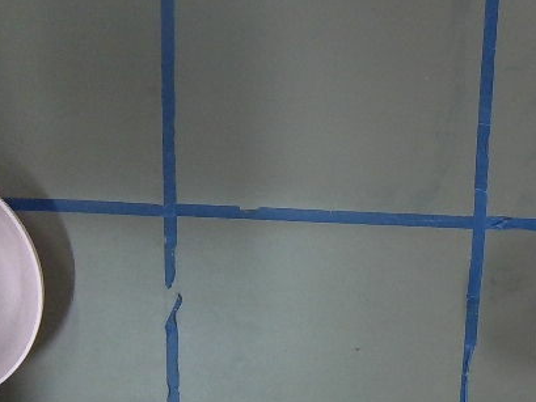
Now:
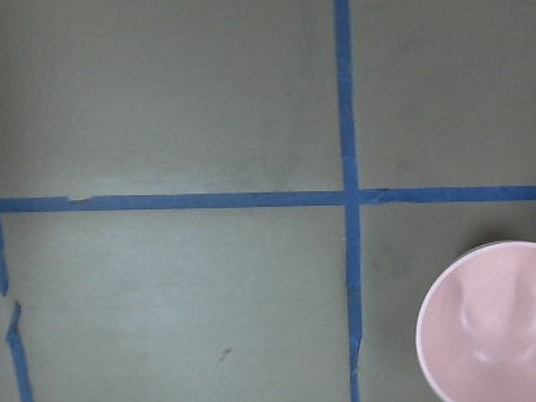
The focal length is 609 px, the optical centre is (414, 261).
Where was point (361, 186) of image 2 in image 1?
[488, 214]
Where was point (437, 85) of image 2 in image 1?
out of view
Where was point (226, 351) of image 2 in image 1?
[356, 349]
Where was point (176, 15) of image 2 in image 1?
[352, 63]
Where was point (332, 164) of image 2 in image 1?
[466, 193]
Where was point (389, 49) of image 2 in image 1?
[524, 102]
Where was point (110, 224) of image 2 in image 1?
[272, 232]
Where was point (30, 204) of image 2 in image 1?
[205, 211]
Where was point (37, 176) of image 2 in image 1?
[215, 187]
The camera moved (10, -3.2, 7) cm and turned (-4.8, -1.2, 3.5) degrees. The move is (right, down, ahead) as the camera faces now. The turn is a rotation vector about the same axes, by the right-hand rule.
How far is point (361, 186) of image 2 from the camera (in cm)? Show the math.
Match in image 1: (488, 214)
Lens distortion: small
Without the rotation = (488, 214) rotated by (4.8, 1.2, -3.5) degrees = (497, 157)
Shift in x = 497 − 361 = 136 px
Pixels from centre = 497 − 414 = 83 px
Depth = (focal length × move right − pixels from centre × move ahead) / shift = (609 × 10 − 83 × 7) / 136 = (6090 − 581) / 136 = 5509 / 136 = 40.5 cm
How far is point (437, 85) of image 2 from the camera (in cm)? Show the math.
Match in image 1: out of view, so can't triangulate
Depth ≈ 38.9 cm
